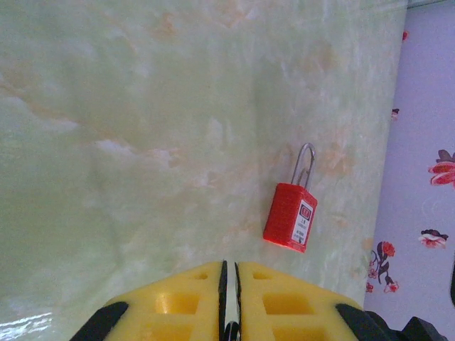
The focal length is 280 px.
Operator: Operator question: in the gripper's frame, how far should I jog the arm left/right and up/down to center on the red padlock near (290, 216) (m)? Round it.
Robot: Right: 0.04 m and down: 0.05 m
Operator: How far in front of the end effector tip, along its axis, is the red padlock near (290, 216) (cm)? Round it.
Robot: 9 cm
